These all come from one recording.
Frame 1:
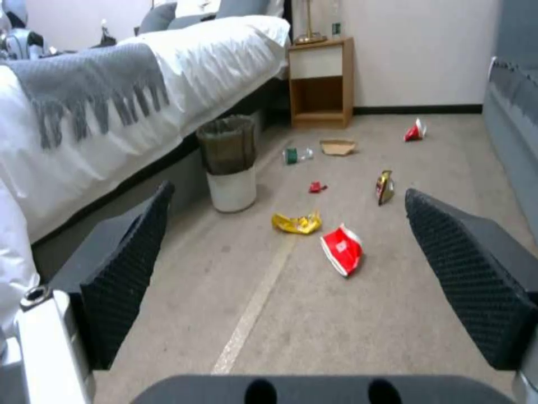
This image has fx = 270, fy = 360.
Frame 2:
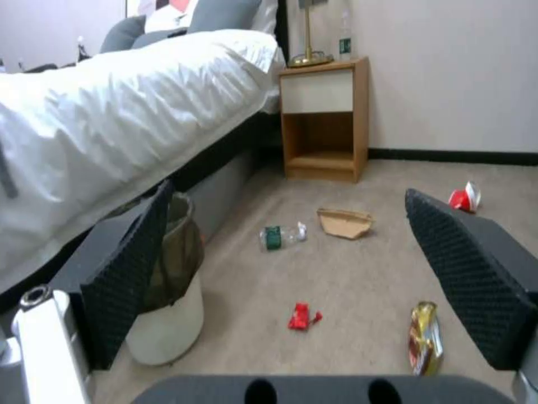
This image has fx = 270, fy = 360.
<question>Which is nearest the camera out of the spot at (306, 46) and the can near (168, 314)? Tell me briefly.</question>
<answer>It looks like the can near (168, 314) is nearer.</answer>
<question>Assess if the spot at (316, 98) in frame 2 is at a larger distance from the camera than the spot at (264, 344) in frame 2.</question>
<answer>Yes.</answer>
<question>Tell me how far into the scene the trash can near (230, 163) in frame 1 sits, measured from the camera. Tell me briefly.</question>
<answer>Roughly 1.07 m from the viewpoint.</answer>
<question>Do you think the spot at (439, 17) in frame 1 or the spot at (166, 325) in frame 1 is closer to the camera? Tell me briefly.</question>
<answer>The spot at (166, 325) in frame 1 is closest.</answer>
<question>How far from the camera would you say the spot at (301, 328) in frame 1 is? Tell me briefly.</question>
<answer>It's roughly 0.67 m from the lens.</answer>
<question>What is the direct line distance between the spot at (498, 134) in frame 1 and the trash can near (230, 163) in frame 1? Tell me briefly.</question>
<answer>Roughly 1.23 m in a straight line.</answer>
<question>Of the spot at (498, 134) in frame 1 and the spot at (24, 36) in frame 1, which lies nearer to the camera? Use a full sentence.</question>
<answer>It looks like the spot at (498, 134) in frame 1 is nearer.</answer>
